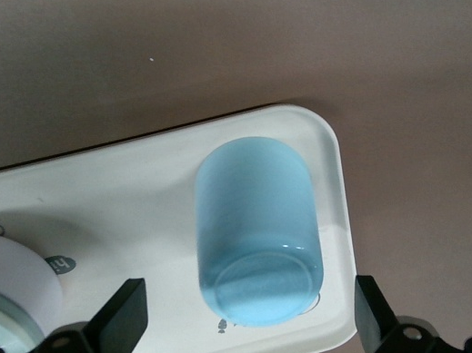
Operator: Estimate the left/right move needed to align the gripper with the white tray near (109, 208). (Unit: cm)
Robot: 9.5 centimeters left
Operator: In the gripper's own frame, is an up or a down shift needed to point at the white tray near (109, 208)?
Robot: up
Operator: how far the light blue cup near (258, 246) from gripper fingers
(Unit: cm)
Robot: 3.1 centimeters
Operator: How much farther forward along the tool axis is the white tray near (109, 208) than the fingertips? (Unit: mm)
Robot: 61 millimeters
